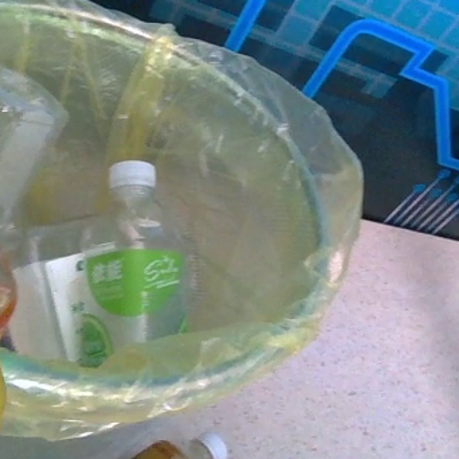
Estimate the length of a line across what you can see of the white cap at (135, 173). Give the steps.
Real span ≈ 3.1 cm
Edges: (109, 174), (154, 173)
Span in pixels = √((154 − 109)² + (174 − 173)²) = 45 px
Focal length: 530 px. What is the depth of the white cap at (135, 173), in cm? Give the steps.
Depth = focal length × real span / span in pixels = 530 × 3.1 / 45 = 36.5 cm
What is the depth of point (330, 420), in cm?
56.3
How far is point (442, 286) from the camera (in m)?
0.820
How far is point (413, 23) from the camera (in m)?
0.591
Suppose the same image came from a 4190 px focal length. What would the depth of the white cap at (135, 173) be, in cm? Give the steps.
Depth = focal length × real span / span in pixels = 4190 × 3.1 / 45 = 288.6 cm
